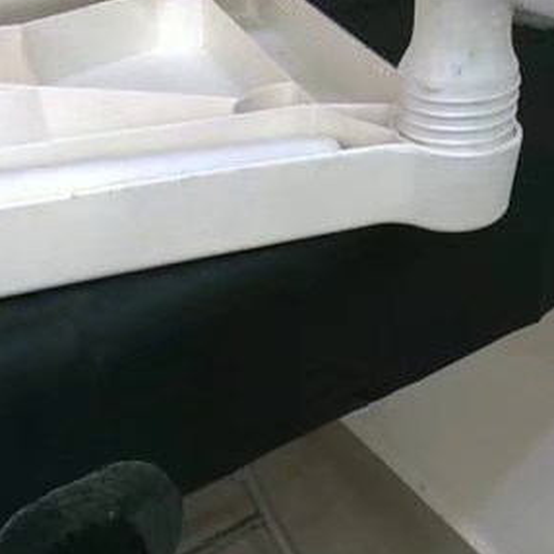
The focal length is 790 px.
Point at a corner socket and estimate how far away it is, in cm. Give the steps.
Location: (458, 101)
Edges: (412, 41), (513, 44)
Size in the image = sqrt((513 - 412)^2 + (44 - 41)^2) = 101 px
Actual size: about 4.0 cm
Distance = focal length * actual size / size in the image = 790 * 4.0 / 101 = 31.3 cm
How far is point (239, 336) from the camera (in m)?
0.325
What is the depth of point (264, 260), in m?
0.323
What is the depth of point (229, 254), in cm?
32.0
